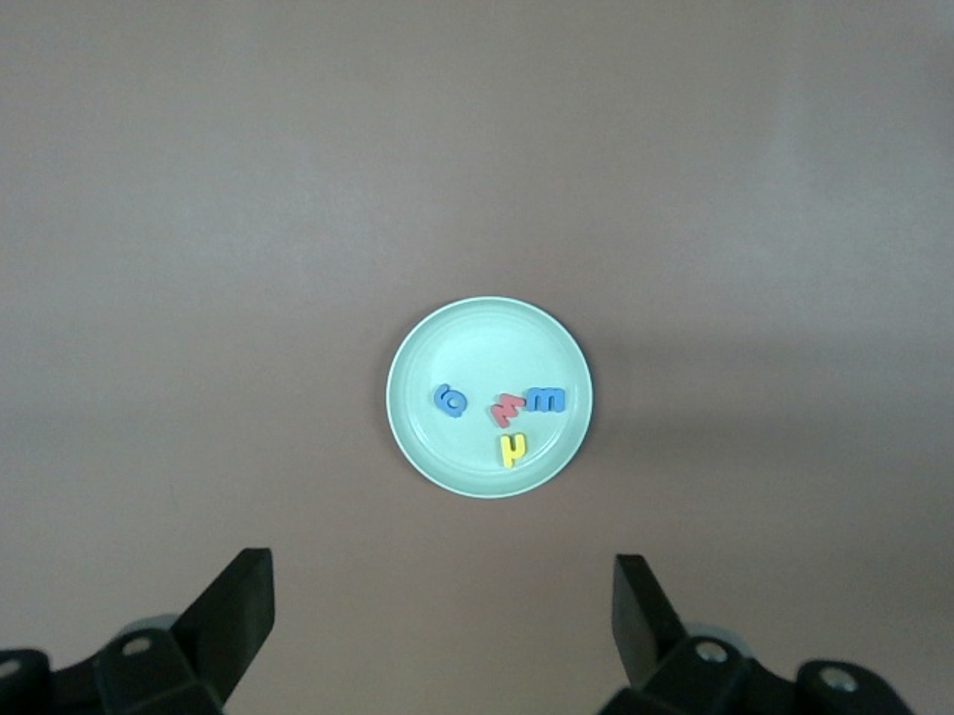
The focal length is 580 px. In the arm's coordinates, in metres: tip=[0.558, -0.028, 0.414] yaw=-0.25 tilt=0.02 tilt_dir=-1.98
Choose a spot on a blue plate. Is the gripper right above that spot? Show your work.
Blue plate: pixel (488, 380)
Going straight down, the gripper lands at: (473, 379)
Gap right in the image ≈ 0.015 m
Gap up in the image ≈ -0.001 m
Image right, in the arm's axes = (cos(yaw), sin(yaw)) = (cos(-0.25), sin(-0.25)) = (0.969, -0.247)
Image up, in the arm's axes = (-sin(yaw), cos(yaw)) = (0.247, 0.969)
Move = gap right × image right + gap up × image up = 0.015 × (0.969, -0.247) + (-0.001) × (0.247, 0.969) = (0.014, -0.005) m
New position = tip + move = (0.558, -0.028) + (0.014, -0.005) = (0.572, -0.033) m
Distance to move = √(0.014² + (-0.005)²) = 0.015 m
Lined up (within 0.02 m)? 0.015 < 0.02, so yes
